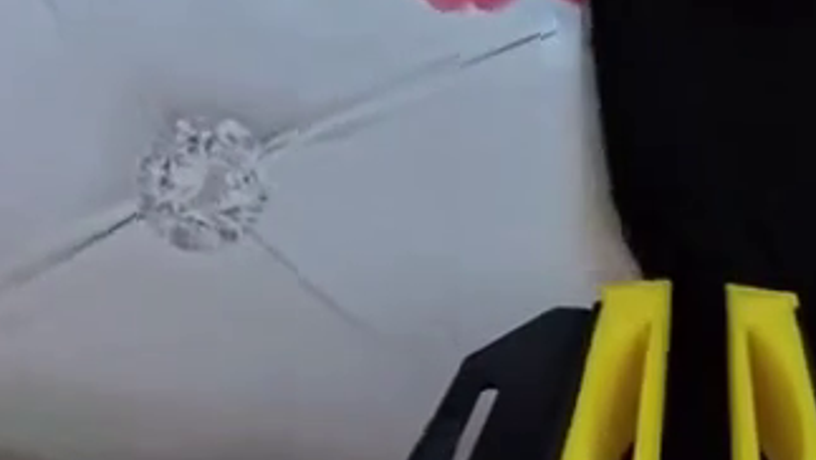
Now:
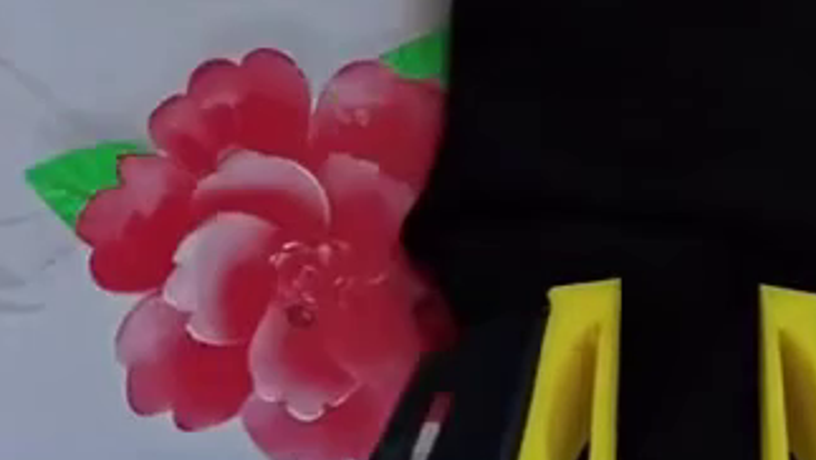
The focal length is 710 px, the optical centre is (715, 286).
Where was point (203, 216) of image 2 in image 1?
out of view
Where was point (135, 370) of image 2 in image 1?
out of view
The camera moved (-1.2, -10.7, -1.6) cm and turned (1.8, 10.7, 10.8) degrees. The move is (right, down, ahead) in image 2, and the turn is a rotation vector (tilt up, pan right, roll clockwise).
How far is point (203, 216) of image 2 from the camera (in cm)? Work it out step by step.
Match in image 1: out of view, so can't triangulate
Depth: about 18.2 cm
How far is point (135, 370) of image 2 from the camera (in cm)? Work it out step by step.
Match in image 1: out of view, so can't triangulate
Depth: about 16.1 cm
